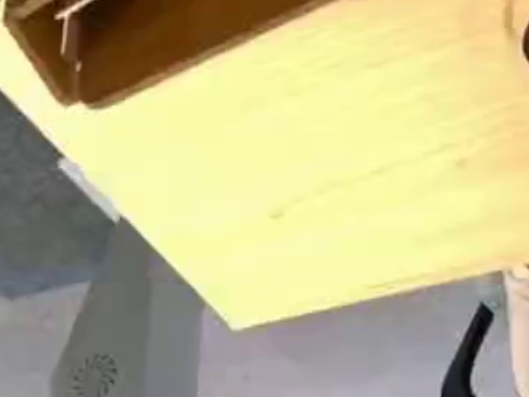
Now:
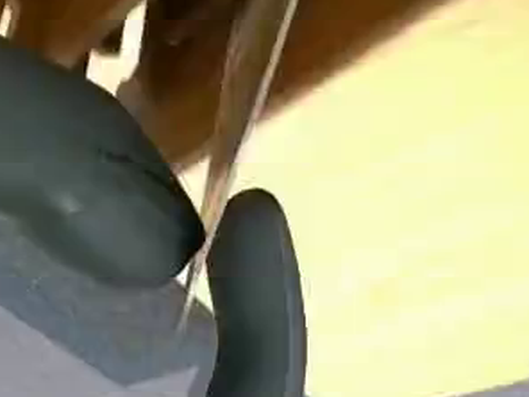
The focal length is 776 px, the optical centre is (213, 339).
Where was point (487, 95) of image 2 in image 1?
[374, 55]
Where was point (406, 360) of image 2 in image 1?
[295, 273]
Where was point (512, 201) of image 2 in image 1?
[389, 142]
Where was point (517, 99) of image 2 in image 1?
[397, 59]
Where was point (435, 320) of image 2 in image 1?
[321, 240]
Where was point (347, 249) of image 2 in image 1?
[252, 175]
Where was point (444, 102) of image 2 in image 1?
[339, 58]
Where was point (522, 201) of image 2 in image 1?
[397, 142]
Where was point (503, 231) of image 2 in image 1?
[380, 166]
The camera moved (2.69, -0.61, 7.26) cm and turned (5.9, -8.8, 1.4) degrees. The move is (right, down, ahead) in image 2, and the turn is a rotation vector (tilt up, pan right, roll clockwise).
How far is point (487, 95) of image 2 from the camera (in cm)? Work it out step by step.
Same point in image 1: (374, 55)
Lens distortion: small
Without the rotation = (374, 55) rotated by (-5.9, 8.8, -1.4) degrees = (490, 127)
Parallax in y = 127 - 95 = 32 px
Pixels from centre = 127 - 339 = -212 px
Depth = (focal length * move down - pixels from centre * move ahead) / parallax = (776 * (-0.61) - (-212) * 7.26) / 32 = (-473.36 - (-1539.12)) / 32 = 1065.76 / 32 = 33.3 cm
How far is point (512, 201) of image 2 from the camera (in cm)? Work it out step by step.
Same point in image 1: (389, 142)
Lens distortion: small
Without the rotation = (389, 142) rotated by (-5.9, 8.8, -1.4) degrees = (511, 212)
Parallax in y = 212 - 201 = 11 px
Pixels from centre = 212 - 339 = -127 px
Depth = (focal length * move down - pixels from centre * move ahead) / parallax = (776 * (-0.61) - (-127) * 7.26) / 11 = (-473.36 - (-922.02)) / 11 = 448.66 / 11 = 40.8 cm
